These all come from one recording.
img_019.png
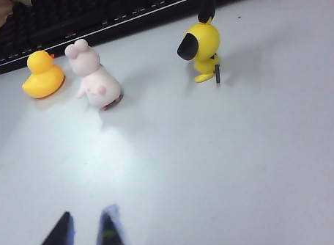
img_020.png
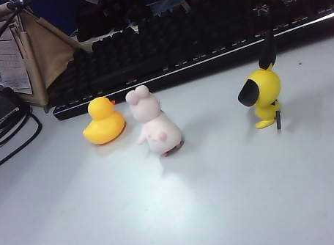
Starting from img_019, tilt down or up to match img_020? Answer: up
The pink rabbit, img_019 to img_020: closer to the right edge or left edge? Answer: right edge
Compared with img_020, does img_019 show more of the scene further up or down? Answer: down
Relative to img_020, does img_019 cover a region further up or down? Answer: down
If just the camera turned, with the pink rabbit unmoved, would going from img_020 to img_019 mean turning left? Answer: no
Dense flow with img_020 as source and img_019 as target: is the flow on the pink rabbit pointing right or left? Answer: left
